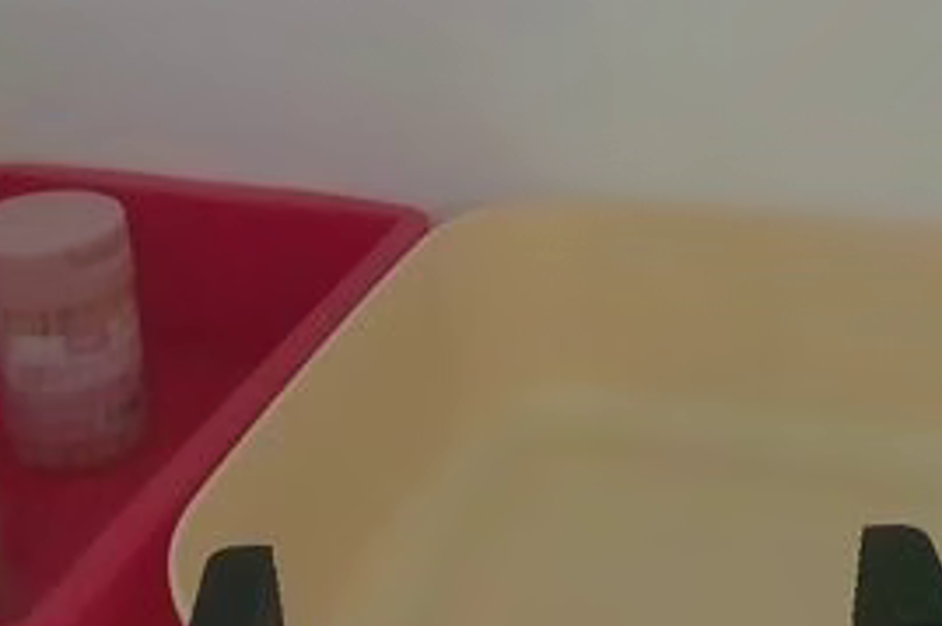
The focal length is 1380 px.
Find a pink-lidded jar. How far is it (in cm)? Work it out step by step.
Position in the image: (43, 253)
Endpoints: (38, 192), (84, 465)
Span in the image = √((84 - 38)² + (465 - 192)²) = 277 px
Physical span ≈ 8.9 cm
Depth = focal length · physical span / span in the image = 1380 · 8.9 / 277 = 44.3 cm
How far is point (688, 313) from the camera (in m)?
0.469
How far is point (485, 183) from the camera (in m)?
0.481
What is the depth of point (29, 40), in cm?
50.9
